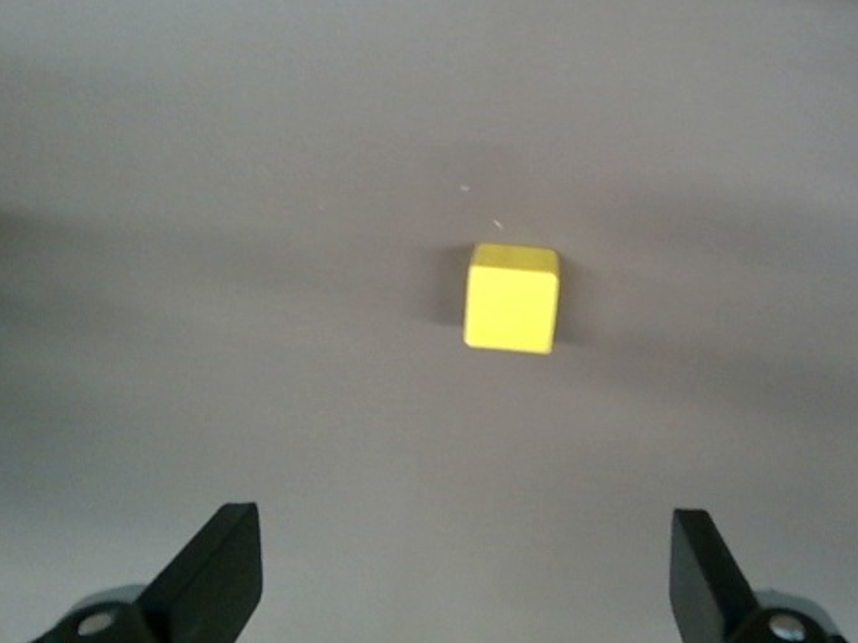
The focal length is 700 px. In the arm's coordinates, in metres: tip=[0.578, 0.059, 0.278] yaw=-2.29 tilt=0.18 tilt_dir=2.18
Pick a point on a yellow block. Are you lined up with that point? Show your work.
Yellow block: at (511, 287)
Spot straight below the gripper: (515, 236)
Error right in the picture ≈ -0.001 m
Error up in the picture ≈ -0.017 m
Picture right, in the arm's axes = (cos(yaw), sin(yaw)) = (cos(-2.29), sin(-2.29)) = (-0.659, -0.752)
Picture up, in the arm's axes = (-sin(yaw), cos(yaw)) = (0.752, -0.659)
Move = error right · picture right + error up · picture up = -0.001 · (-0.659, -0.752) + (-0.017) · (0.752, -0.659) = (-0.012, 0.012) m
Goal = tip + move = (0.578, 0.059) + (-0.012, 0.012) = (0.566, 0.071) m
Length of the move = √((-0.012)² + 0.012²) = 0.017 m
Lined up (within 0.02 m)? 0.017 < 0.02, so yes
